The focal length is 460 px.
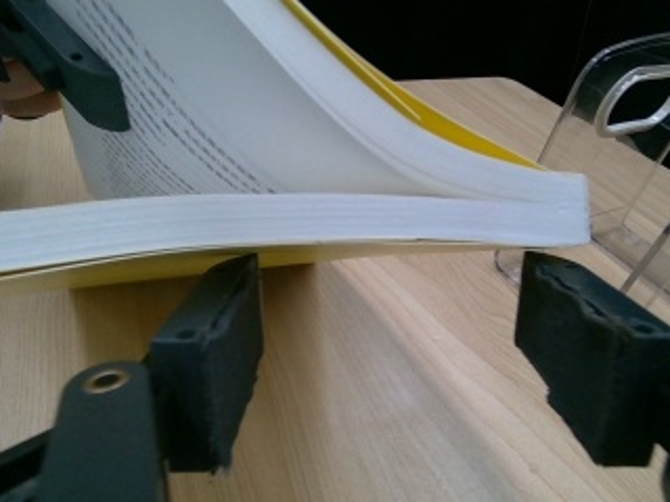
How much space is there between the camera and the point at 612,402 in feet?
0.218

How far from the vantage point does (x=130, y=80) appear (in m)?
0.130

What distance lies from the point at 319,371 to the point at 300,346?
1.9 cm

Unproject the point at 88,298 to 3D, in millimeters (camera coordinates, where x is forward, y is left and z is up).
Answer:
(256, 136, -26)

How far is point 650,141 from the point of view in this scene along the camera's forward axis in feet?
0.972

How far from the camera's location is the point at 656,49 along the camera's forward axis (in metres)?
0.241

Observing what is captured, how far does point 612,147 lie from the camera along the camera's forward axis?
278mm

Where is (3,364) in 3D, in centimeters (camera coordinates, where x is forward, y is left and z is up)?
(22.0, 15.7, -5.4)

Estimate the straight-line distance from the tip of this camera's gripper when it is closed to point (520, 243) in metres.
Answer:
0.035

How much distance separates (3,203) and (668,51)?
0.423m

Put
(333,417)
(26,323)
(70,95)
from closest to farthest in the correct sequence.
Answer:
1. (70,95)
2. (333,417)
3. (26,323)

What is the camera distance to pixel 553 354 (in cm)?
8.2

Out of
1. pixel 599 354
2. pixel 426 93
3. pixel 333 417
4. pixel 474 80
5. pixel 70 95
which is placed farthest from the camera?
pixel 474 80

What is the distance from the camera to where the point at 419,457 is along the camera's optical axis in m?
0.203

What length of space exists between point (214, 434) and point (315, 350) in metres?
0.174

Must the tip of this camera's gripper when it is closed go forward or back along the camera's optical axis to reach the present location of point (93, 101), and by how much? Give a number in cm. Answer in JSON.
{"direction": "forward", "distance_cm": 2.3}

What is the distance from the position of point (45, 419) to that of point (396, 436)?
0.156 m

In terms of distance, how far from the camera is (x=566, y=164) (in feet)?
0.870

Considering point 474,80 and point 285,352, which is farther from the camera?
point 474,80

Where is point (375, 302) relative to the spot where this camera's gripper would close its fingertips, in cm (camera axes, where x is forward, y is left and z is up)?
(16.2, -1.2, -2.4)

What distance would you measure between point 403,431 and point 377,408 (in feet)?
0.052

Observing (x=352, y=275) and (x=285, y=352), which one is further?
(x=352, y=275)

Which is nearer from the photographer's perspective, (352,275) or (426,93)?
(352,275)

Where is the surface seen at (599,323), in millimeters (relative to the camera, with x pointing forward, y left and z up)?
(69, -41, -11)

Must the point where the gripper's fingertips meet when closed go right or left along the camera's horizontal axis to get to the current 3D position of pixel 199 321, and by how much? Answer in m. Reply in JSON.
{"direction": "left", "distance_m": 0.034}

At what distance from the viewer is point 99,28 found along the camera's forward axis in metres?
0.129
